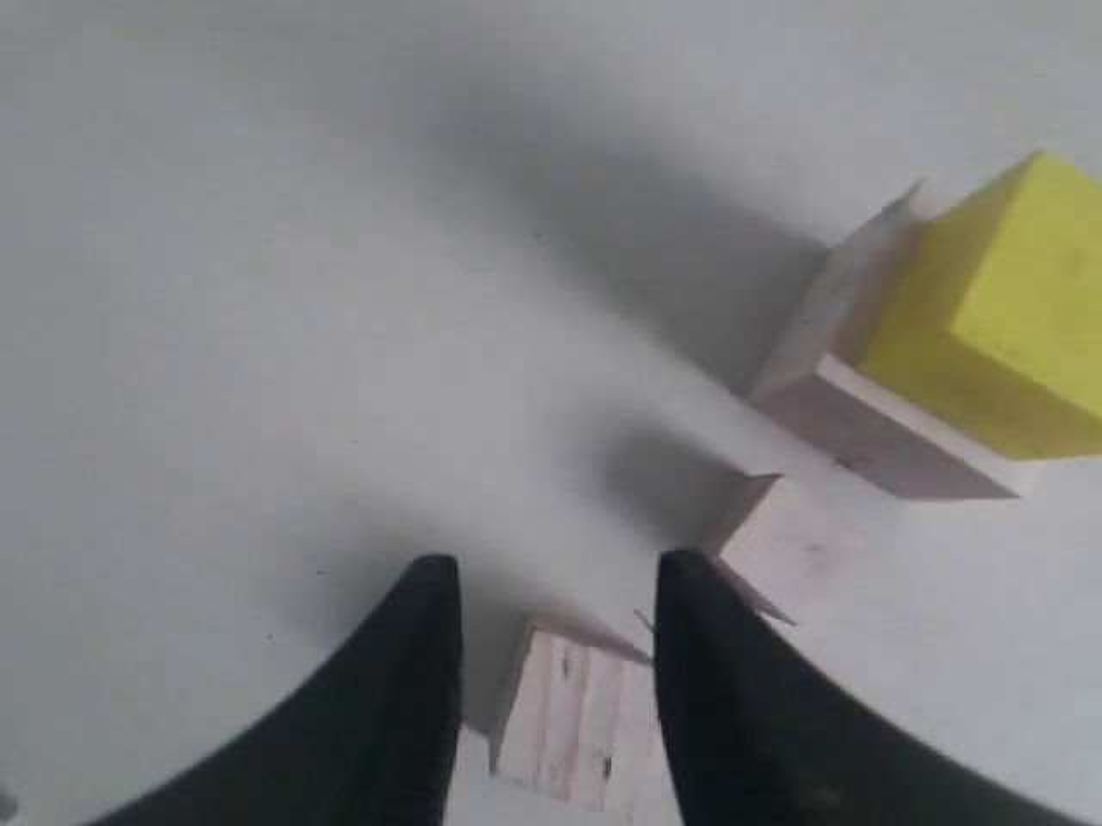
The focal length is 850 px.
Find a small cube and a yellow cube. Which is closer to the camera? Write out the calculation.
Small cube: pixel (575, 732), depth ≈ 28.5 cm
Yellow cube: pixel (989, 334), depth ≈ 21.8 cm
Depths: 21.8 < 28.5
Answer: yellow cube
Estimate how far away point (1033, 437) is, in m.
0.252
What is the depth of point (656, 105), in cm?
37.6
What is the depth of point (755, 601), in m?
0.318
